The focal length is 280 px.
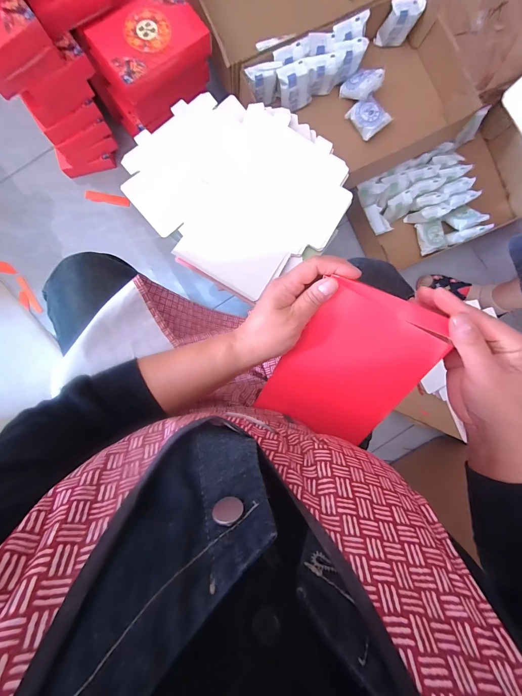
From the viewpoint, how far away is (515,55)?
0.651 meters

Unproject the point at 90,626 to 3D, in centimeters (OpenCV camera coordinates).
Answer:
(-6.5, 10.6, 10.8)

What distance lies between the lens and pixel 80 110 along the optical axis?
0.648 m

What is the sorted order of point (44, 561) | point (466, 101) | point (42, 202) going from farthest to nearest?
point (42, 202)
point (466, 101)
point (44, 561)

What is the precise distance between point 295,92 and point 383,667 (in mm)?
903

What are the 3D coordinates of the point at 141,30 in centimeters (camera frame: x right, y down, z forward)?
(-23.0, -61.0, 54.7)

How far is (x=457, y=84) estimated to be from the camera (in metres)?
0.653

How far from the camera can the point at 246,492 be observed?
16.4cm

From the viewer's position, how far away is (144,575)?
125 millimetres

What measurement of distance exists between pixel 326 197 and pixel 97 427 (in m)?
0.590

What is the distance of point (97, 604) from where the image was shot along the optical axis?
0.374 feet

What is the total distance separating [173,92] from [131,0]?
0.514 feet

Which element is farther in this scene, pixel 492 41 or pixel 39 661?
pixel 492 41

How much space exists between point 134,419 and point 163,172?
0.547 metres

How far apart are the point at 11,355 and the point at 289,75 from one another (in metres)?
0.996

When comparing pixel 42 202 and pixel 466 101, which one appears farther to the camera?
pixel 42 202

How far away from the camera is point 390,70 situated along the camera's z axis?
74.1 cm

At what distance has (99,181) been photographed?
0.837 m

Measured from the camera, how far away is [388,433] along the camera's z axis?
848 millimetres

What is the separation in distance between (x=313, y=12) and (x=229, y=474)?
1.045m

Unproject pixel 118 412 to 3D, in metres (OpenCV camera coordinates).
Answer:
(-0.124, 0.056, 0.247)

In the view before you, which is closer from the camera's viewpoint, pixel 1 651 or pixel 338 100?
pixel 1 651

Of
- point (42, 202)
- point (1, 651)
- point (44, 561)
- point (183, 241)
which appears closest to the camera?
point (1, 651)
